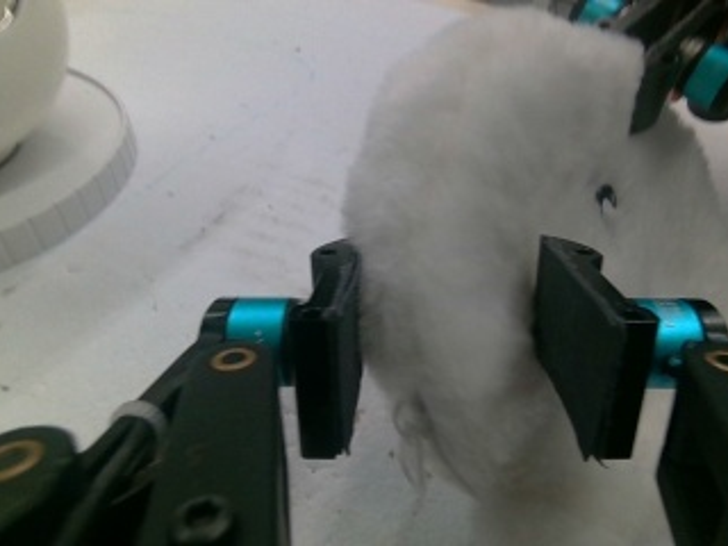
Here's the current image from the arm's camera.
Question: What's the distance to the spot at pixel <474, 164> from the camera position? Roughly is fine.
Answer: About 12 cm

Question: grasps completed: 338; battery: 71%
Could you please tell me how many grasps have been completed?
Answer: A total of 338 grasps have been completed.

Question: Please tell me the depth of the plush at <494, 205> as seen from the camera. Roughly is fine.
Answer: About 10 cm

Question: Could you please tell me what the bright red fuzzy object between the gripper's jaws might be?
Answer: It's white, possibly a plush toy.

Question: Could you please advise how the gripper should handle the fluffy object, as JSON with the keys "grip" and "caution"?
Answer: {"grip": "close the jaws gently around the soft body", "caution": "avoid squeezing hard or snagging the fur"}

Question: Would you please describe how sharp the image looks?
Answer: The image looks somewhat soft and grainy, with little fine detail.

